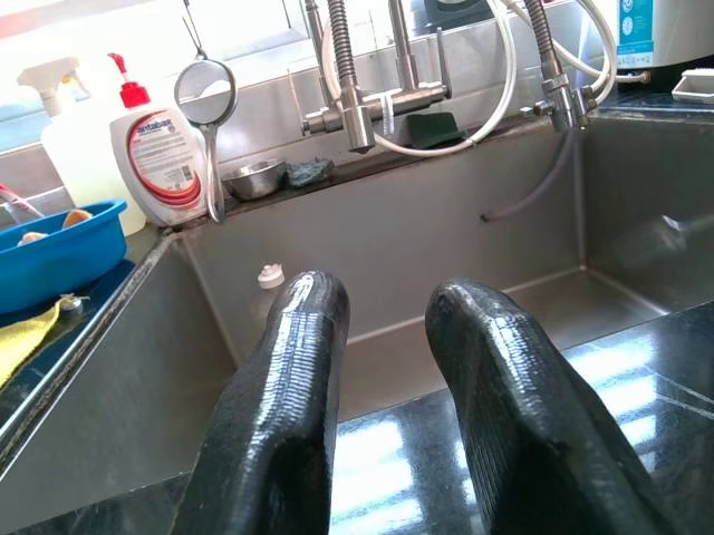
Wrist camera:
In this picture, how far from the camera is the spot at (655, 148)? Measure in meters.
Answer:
Maybe 0.461m.
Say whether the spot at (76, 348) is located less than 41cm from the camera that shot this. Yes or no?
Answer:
yes
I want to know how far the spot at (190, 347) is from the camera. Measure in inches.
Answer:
Around 17.9in.
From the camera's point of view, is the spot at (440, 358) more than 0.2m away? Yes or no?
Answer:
no
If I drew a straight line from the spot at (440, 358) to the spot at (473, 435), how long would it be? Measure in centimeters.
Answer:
Looks like 2.4cm.
